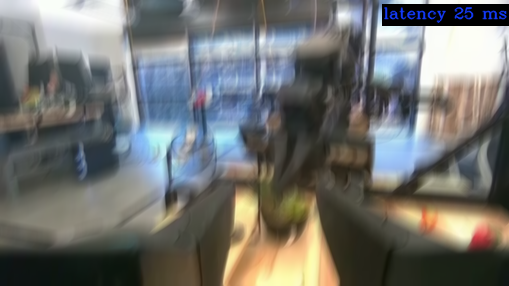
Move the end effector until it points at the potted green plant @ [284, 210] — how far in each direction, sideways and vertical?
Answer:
Just 4.6 cm to the right and 23.8 cm down.
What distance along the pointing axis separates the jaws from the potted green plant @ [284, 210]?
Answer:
Looks like 33.6 cm.
